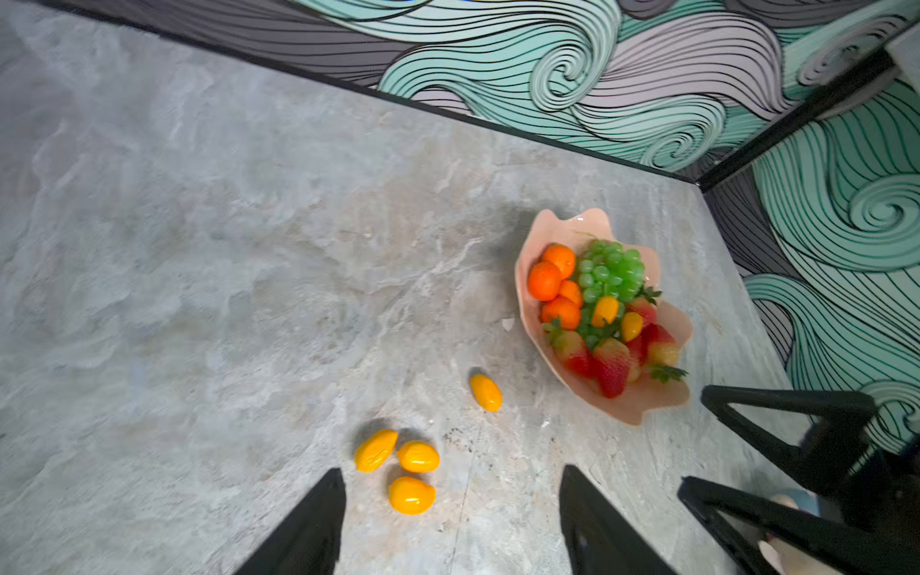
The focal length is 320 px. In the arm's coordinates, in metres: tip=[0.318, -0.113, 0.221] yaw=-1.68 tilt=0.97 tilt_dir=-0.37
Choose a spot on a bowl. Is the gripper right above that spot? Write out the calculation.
Bowl: pixel (647, 394)
Where the gripper would land: (362, 472)
Gap right in the picture ≈ 0.306 m
Gap up in the picture ≈ 0.071 m
Picture right, in the arm's axes = (cos(yaw), sin(yaw)) = (cos(-1.68), sin(-1.68)) = (-0.109, -0.994)
Picture up, in the arm's axes = (-sin(yaw), cos(yaw)) = (0.994, -0.109)
Move = gap right × picture right + gap up × picture up = 0.306 × (-0.109, -0.994) + 0.071 × (0.994, -0.109) = (0.037, -0.312) m
Target = tip + move = (0.318, -0.113) + (0.037, -0.312) = (0.355, -0.425) m
Distance to move = √(0.037² + (-0.312)²) = 0.314 m
Lined up (within 0.02 m)? 0.314 ≥ 0.02, so no
